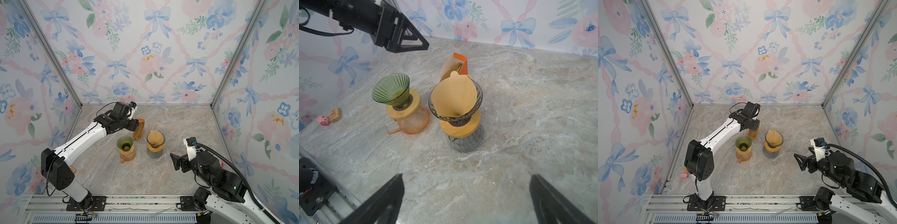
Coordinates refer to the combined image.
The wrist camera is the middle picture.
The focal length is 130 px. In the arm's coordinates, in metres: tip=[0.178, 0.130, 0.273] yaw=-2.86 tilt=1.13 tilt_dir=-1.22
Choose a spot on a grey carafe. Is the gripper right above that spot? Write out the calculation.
Grey carafe: at (466, 143)
Spot straight below the gripper: (482, 204)
Offset right in the picture ≈ -0.032 m
Offset up in the picture ≈ 0.119 m
Picture right, in the arm's axes = (cos(yaw), sin(yaw)) = (cos(-2.86), sin(-2.86)) = (-0.961, -0.278)
Picture up, in the arm's axes = (-sin(yaw), cos(yaw)) = (0.278, -0.961)
Move = offset right × picture right + offset up × picture up = -0.032 × (-0.961, -0.278) + 0.119 × (0.278, -0.961) = (0.064, -0.105) m
New position = tip + move = (0.178, 0.130) + (0.064, -0.105) = (0.242, 0.025) m
Distance to move = √(0.064² + (-0.105)²) = 0.123 m
Lined up (within 0.02 m)? 0.123 ≥ 0.02, so no
